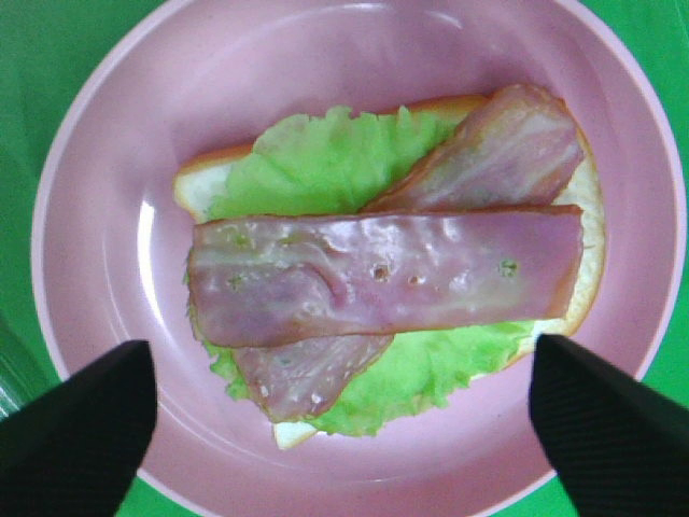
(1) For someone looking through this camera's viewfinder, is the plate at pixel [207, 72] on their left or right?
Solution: Left
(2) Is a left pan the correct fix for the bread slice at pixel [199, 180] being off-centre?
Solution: Yes
